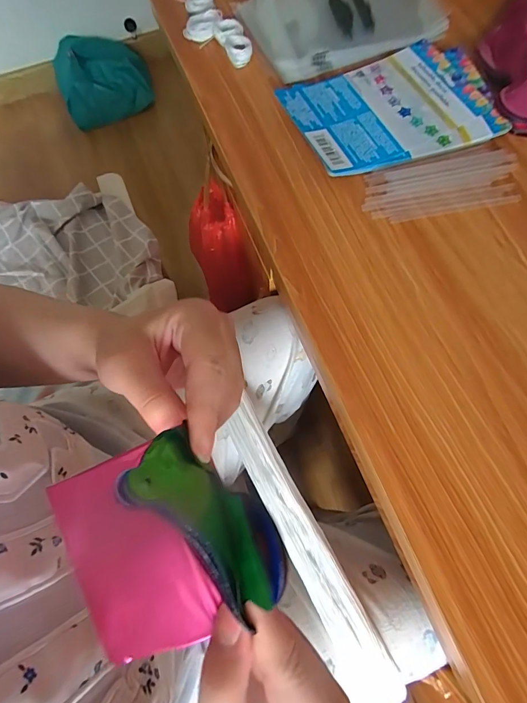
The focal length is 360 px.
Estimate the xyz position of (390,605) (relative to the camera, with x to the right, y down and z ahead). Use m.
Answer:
(0.140, 0.278, 0.392)

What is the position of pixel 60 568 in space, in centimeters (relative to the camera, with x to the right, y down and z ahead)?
(-11.5, 12.3, 20.2)

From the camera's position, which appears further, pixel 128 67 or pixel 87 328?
pixel 128 67

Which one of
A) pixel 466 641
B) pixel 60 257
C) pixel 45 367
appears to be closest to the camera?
pixel 466 641

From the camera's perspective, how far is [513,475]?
0.251m

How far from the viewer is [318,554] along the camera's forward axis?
0.397m

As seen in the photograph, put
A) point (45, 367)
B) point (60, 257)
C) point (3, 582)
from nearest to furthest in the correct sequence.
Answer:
point (3, 582) < point (45, 367) < point (60, 257)

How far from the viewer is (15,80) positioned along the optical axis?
1330mm

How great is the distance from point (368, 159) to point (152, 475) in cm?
33.3

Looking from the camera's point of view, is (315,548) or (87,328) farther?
(315,548)

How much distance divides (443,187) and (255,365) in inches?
11.26

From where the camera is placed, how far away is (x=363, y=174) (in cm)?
33.1

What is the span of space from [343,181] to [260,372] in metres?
0.249

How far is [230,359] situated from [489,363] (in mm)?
211

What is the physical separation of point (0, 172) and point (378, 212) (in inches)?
72.31

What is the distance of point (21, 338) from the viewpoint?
0.274 metres

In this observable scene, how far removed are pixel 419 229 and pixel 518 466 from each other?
20.4 centimetres

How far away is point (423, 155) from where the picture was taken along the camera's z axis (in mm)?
336

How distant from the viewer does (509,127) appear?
0.338 metres

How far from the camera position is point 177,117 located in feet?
4.629

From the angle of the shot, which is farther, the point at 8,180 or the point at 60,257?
the point at 8,180

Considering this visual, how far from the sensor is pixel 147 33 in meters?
1.490

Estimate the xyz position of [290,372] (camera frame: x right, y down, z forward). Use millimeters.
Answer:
(38, 30, 501)
